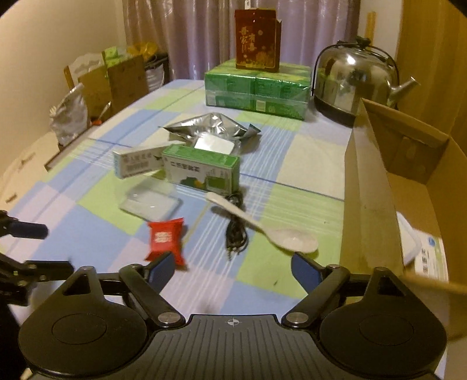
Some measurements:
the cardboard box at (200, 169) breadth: 57 millimeters
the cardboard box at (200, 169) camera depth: 295 millimeters
